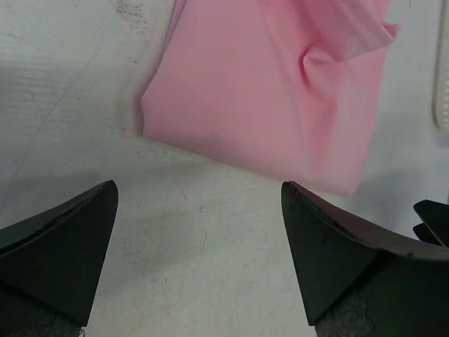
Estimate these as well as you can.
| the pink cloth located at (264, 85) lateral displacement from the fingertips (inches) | right 1.8 |
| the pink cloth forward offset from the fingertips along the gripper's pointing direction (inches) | 4.4 |
